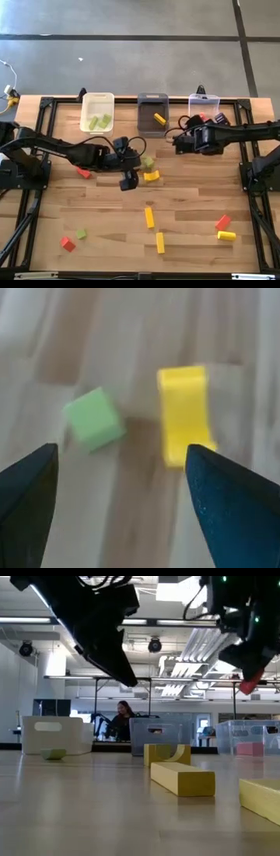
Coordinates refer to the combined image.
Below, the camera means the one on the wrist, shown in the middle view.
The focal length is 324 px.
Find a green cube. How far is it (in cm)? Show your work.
Location: (95, 417)
Endpoints: (80, 397), (106, 444)
Size in the image = √((106 - 80)² + (444 - 397)²) = 54 px
Real size ≈ 3.8 cm
Depth = focal length × real size / size in the image = 324 × 3.8 / 54 = 22.8 cm
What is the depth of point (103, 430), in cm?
21.0
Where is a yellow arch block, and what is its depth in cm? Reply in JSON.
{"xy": [184, 413], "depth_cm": 21.9}
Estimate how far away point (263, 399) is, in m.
0.224
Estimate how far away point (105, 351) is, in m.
0.265
